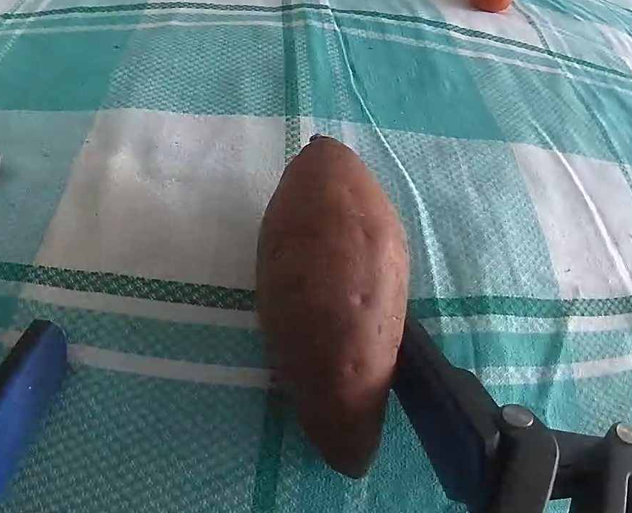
> What is the distance between the camera and the sweet potato at <330, 299>?
9.2 cm.
> Estimate the distance that separates the sweet potato at <330, 299> and pixel <150, 461>.
5.9 cm.
> what is distance of pixel <563, 232> to the camera
15.5 cm.
> What's the as-the-crow-flies distance from pixel <563, 232> to pixel <139, 393>?
15.7 cm.
> How far is pixel <214, 56> from me, looking through this camera?
18.3 cm.
> Okay, pixel <150, 461> versus pixel <429, 268>: which one's closer to the camera?
Pixel <150, 461>.
> If you measured straight from pixel <168, 403> to pixel <375, 119> with a ruler, what would you get?
13.1 cm.
